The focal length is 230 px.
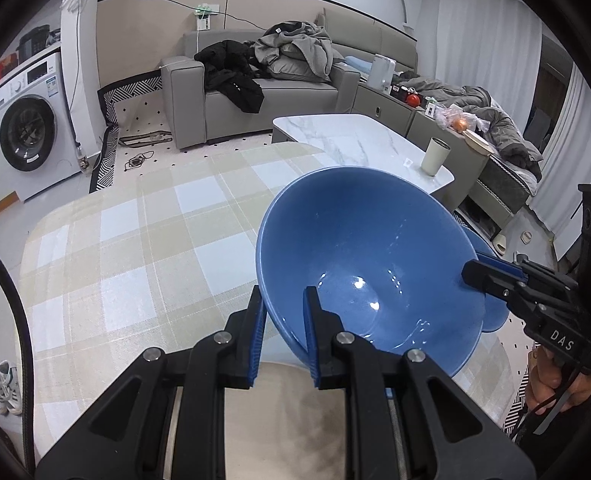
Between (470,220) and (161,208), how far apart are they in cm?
249.2

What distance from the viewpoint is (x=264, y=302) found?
11.7cm

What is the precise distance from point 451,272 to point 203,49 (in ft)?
6.962

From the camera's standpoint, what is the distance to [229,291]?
1.103ft

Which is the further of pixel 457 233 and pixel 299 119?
pixel 299 119

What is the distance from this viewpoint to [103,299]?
27.2 centimetres

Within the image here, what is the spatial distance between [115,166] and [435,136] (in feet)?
8.376

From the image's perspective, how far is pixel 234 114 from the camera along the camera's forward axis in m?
1.681

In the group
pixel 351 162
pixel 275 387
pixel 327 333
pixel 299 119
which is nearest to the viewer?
pixel 327 333

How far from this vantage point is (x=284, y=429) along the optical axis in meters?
0.207

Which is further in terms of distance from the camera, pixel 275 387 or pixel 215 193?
pixel 215 193

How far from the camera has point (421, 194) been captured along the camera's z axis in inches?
8.28

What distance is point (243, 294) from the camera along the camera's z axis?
0.337 m

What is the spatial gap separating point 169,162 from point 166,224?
1.483 metres

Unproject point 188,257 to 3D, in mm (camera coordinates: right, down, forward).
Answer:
(-179, 30, 362)

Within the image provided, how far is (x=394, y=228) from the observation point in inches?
8.94

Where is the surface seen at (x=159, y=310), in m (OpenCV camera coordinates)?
(-0.199, 0.107, 0.289)

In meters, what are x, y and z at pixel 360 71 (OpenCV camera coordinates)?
(0.791, -1.944, 2.106)

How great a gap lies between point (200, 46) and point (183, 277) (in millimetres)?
2140

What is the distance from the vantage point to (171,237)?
382mm

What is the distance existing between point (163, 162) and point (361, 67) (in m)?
2.417

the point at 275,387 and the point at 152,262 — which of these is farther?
the point at 152,262

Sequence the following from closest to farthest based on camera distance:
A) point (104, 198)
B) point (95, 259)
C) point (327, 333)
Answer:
point (327, 333) < point (95, 259) < point (104, 198)
